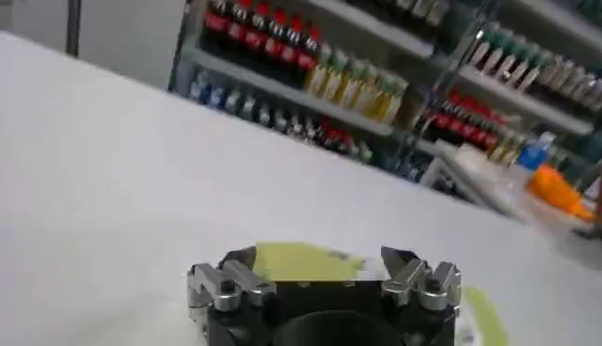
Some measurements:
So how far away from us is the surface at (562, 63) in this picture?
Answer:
1390 millimetres
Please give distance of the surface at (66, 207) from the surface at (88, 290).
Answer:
89 millimetres
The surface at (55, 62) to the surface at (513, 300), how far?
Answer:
761 millimetres
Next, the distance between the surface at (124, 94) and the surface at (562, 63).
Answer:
1763 millimetres
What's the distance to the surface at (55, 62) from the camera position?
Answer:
469 millimetres
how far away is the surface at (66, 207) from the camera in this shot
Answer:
265 millimetres
